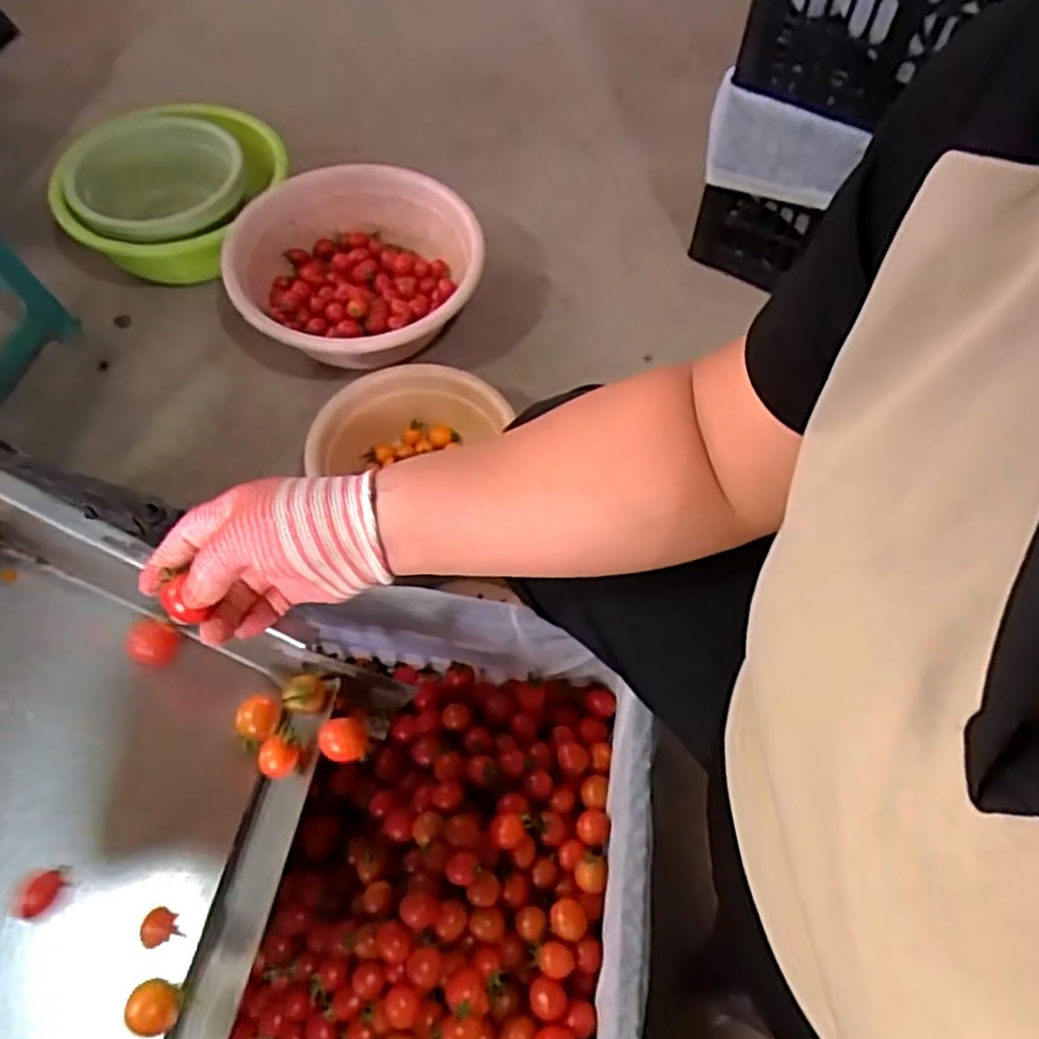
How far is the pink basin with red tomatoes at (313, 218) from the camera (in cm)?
112.9
